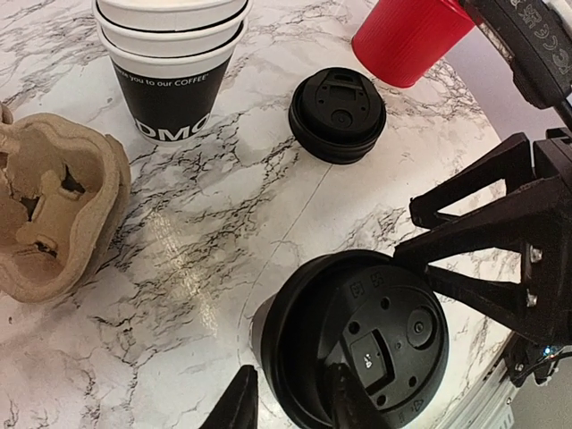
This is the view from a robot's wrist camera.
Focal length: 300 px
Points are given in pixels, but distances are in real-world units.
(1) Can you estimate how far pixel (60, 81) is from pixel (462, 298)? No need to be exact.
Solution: 35 centimeters
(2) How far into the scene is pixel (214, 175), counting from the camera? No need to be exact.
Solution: 23 centimeters
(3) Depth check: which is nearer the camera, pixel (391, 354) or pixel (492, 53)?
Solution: pixel (391, 354)
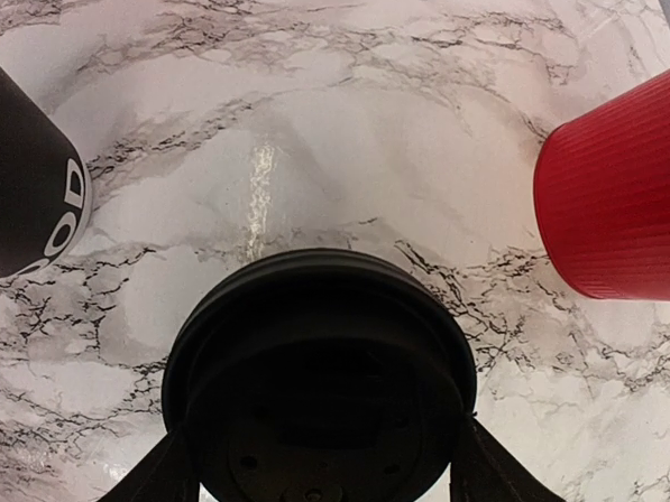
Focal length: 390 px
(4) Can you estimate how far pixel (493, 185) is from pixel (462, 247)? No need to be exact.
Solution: 4 centimeters
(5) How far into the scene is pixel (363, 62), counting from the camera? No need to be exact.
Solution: 17 centimeters
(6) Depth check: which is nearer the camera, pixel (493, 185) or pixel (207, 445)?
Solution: pixel (207, 445)
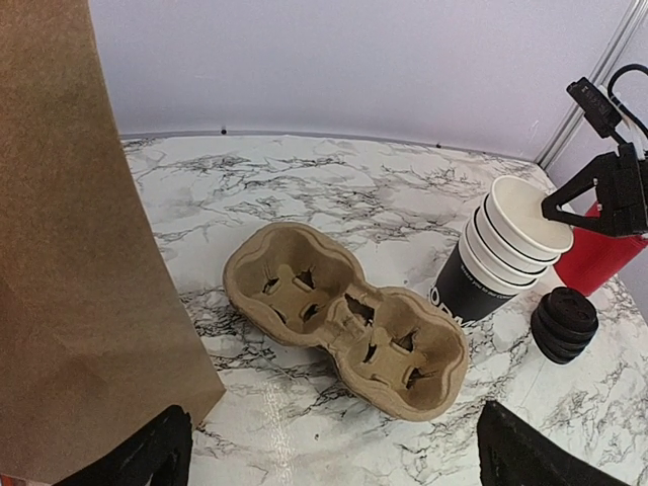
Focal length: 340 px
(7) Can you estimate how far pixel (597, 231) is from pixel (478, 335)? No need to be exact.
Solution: 19 centimeters
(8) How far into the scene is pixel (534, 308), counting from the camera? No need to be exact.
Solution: 41 centimeters
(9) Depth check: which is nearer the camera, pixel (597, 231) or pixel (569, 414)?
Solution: pixel (597, 231)
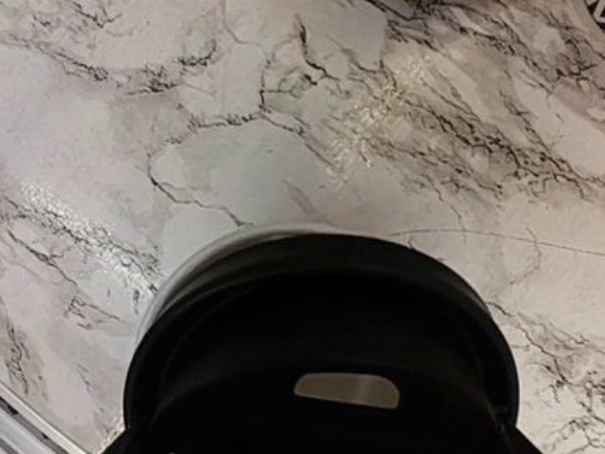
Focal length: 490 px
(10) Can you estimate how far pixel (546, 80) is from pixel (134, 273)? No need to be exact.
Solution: 22 centimeters
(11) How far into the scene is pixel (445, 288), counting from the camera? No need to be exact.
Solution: 8 centimeters
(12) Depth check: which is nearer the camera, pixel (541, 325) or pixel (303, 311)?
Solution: pixel (303, 311)
